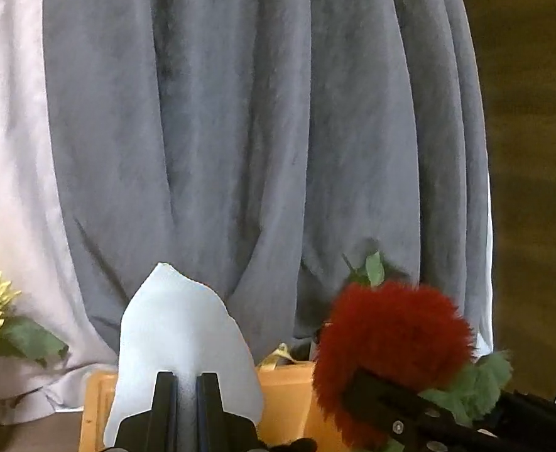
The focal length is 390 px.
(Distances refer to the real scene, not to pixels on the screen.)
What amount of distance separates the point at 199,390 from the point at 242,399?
22 millimetres

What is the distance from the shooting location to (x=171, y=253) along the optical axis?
484mm

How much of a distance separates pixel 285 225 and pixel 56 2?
0.440 metres

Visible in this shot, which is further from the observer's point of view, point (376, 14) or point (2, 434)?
point (376, 14)

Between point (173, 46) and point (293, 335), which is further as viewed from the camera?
point (293, 335)

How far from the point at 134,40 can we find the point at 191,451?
1.432ft

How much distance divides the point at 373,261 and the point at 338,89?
26.2 cm

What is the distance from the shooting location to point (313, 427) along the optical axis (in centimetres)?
43.9

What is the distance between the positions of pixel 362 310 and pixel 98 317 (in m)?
0.488

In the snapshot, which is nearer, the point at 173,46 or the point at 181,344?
the point at 181,344

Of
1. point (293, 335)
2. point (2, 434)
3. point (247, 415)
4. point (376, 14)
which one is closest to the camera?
point (247, 415)

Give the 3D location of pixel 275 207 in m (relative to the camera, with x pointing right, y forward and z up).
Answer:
(-0.003, 0.500, 0.023)

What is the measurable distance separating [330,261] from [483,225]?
0.877 feet

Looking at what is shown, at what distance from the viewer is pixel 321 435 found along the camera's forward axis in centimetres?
41.9

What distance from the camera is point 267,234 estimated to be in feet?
1.653

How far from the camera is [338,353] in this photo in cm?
15.2

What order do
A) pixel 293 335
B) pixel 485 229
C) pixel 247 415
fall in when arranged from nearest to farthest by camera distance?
pixel 247 415 < pixel 485 229 < pixel 293 335

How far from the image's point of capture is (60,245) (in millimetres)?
472

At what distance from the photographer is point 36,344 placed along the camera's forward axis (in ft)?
1.228

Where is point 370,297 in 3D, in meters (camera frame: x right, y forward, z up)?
(0.039, 0.156, -0.028)

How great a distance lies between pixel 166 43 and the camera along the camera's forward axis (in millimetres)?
435

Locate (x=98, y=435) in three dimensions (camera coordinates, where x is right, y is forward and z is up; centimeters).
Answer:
(-14.8, 26.8, -17.9)

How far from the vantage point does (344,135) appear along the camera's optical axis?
22.54 inches
